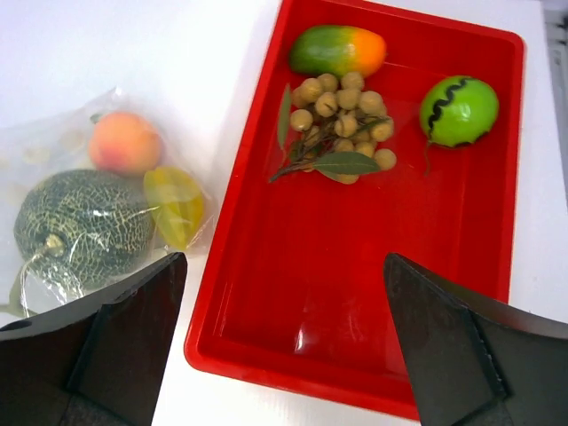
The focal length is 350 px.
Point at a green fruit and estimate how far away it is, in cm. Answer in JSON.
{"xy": [460, 106], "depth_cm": 37.9}
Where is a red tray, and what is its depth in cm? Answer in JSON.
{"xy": [293, 315], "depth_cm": 39.5}
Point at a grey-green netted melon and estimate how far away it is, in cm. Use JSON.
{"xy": [83, 228], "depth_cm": 30.1}
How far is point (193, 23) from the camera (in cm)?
48.7
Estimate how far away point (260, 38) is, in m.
0.485
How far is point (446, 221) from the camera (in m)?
0.427
